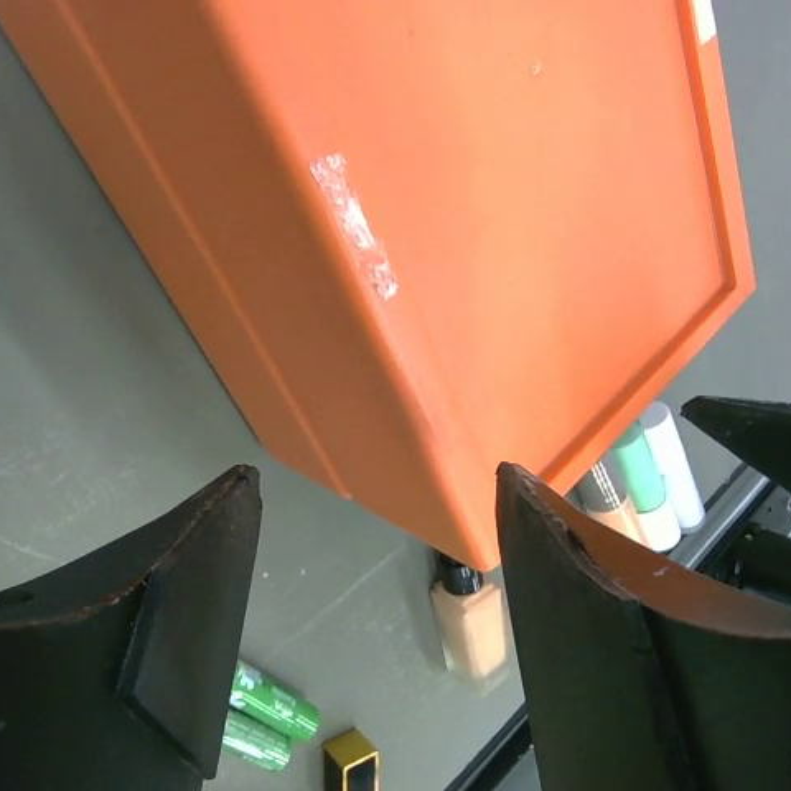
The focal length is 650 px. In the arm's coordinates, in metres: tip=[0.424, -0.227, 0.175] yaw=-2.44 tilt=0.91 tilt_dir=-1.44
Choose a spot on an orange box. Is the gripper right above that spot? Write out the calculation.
Orange box: at (440, 229)
Where the gripper would land: (174, 402)
Error right in the image ≈ 0.026 m
Error up in the image ≈ 0.059 m
Image right, in the arm's axes = (cos(yaw), sin(yaw)) = (cos(-2.44), sin(-2.44)) = (-0.764, -0.645)
Image up, in the arm's axes = (-sin(yaw), cos(yaw)) = (0.645, -0.764)
Move = error right * image right + error up * image up = 0.026 * (-0.764, -0.645) + 0.059 * (0.645, -0.764) = (0.018, -0.062) m
New position = tip + move = (0.424, -0.227) + (0.018, -0.062) = (0.442, -0.289) m
Distance to move = sqrt(0.018^2 + (-0.062)^2) = 0.065 m
Lined up (within 0.02 m)? 0.065 >= 0.02, so no
